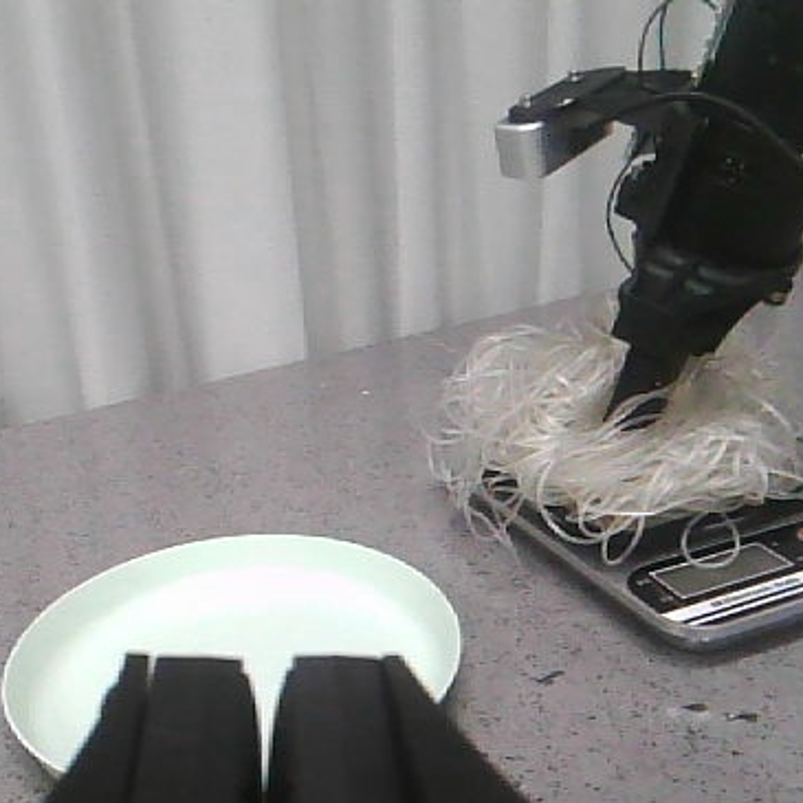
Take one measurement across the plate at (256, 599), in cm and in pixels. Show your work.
Physical span ≈ 18.4 cm
Edges: (4, 667), (458, 628)
Span in the image = √((458 − 4)² + (667 − 628)²) = 456 px
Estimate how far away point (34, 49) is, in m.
0.685
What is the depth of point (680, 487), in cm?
45.5
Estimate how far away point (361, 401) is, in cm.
73.7
